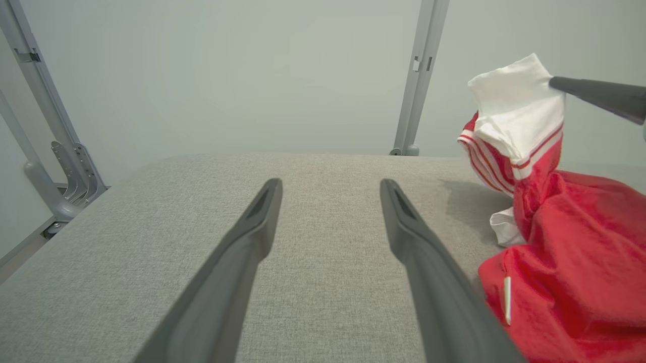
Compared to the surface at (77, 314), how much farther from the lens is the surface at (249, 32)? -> 0.396 m.
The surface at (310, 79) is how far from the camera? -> 0.650 m.
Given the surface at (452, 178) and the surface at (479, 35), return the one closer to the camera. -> The surface at (452, 178).
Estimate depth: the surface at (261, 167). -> 0.389 m.
